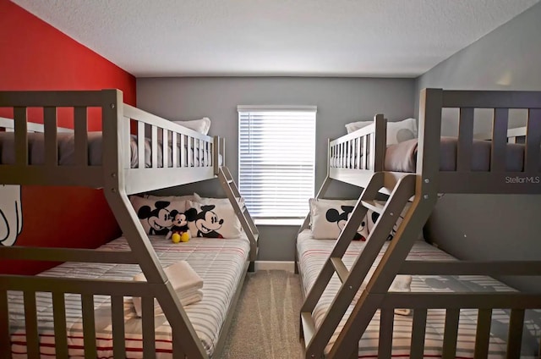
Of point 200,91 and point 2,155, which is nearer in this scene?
point 2,155

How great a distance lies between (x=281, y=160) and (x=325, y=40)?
154 centimetres

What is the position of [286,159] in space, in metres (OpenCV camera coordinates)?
(0.17, -0.22, 3.90)

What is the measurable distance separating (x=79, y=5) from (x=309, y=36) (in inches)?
59.0

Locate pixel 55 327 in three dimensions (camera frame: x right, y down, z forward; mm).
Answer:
(-905, 620, 1482)

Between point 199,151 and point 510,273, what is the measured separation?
2.18 m

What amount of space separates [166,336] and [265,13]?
1881 millimetres

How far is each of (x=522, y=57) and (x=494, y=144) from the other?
1.34 metres

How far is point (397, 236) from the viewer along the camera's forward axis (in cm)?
134

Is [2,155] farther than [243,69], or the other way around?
[243,69]

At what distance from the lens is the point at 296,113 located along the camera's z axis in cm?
383

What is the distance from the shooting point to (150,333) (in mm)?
1460

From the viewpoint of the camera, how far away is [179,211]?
3564mm

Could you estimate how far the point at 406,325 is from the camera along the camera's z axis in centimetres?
167

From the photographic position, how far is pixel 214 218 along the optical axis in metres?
3.52

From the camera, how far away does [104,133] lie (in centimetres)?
131

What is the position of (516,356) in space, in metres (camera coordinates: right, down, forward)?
(1.01, 0.73, 1.45)

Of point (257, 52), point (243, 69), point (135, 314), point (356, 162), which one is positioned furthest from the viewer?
point (243, 69)

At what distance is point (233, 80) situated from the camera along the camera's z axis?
12.5ft

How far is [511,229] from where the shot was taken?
229cm

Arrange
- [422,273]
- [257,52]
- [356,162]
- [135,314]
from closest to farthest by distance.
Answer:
[422,273], [135,314], [356,162], [257,52]

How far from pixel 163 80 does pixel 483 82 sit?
119 inches

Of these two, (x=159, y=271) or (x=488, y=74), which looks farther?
(x=488, y=74)
